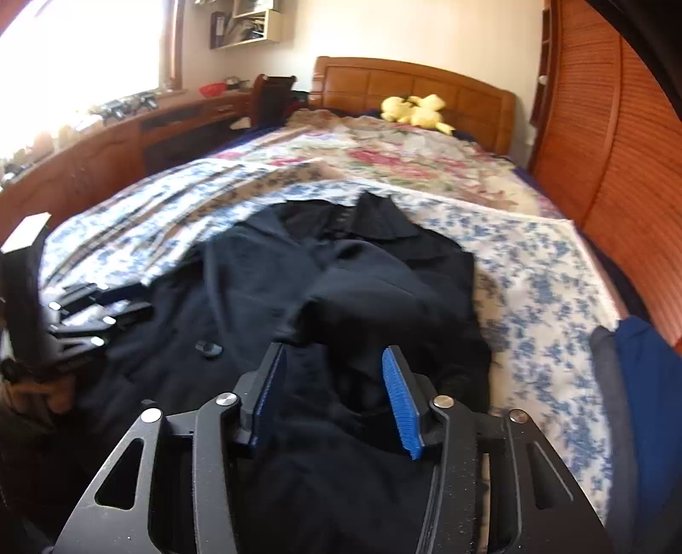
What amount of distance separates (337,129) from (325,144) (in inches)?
12.50

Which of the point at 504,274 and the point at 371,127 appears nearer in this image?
the point at 504,274

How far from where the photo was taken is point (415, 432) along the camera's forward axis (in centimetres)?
7.0

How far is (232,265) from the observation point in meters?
0.36

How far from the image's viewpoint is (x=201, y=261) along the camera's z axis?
368mm

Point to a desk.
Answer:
(128,141)

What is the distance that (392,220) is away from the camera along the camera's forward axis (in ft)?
1.55

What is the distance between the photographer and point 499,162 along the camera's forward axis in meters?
1.17

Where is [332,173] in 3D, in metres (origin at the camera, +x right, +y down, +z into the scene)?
(-0.005, -0.311, 0.703)

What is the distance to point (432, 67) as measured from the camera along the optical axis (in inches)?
48.94

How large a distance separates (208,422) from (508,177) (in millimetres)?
1203

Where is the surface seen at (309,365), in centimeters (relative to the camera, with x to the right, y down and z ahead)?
(-2.5, 8.4, 25.5)

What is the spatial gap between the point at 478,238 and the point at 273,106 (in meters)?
1.38

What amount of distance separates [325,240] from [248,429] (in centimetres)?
39.2

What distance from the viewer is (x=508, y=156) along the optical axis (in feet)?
4.53

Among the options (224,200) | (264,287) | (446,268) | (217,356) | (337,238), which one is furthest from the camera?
(224,200)

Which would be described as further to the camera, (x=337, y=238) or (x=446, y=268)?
(x=337, y=238)

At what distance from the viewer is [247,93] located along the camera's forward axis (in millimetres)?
1531
